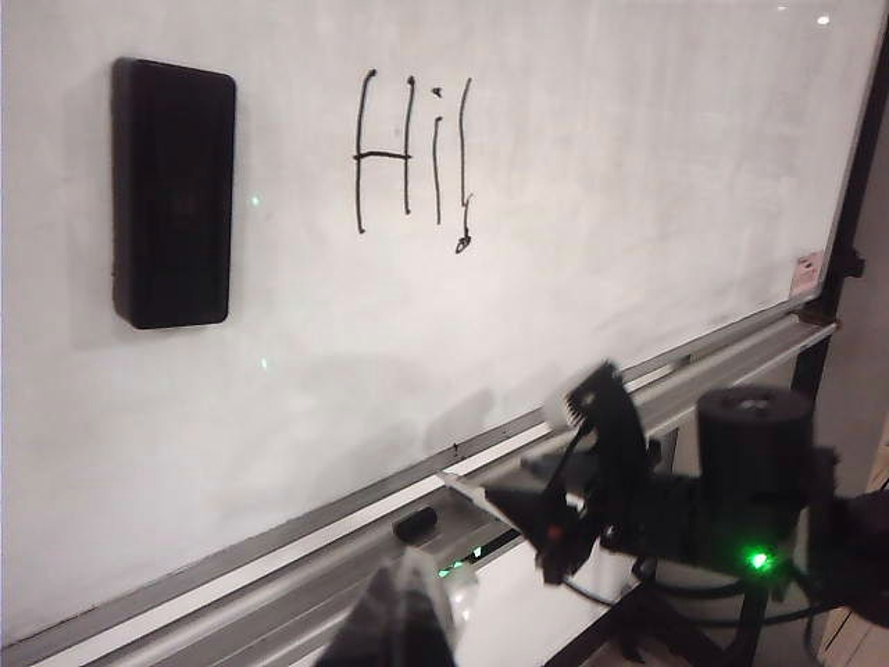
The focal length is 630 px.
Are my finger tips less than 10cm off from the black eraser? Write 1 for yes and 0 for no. 0
